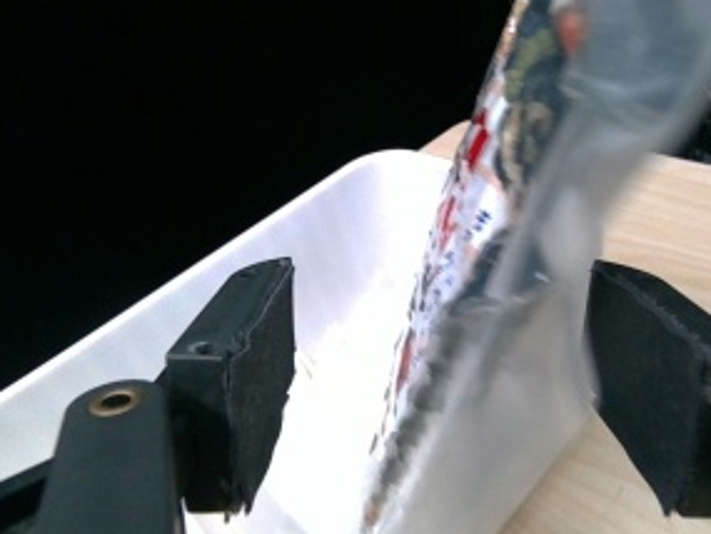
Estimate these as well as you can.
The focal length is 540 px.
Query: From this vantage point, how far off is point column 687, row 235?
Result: 0.296 m
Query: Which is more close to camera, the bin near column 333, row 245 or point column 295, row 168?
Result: the bin near column 333, row 245
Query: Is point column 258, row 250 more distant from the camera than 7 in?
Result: yes
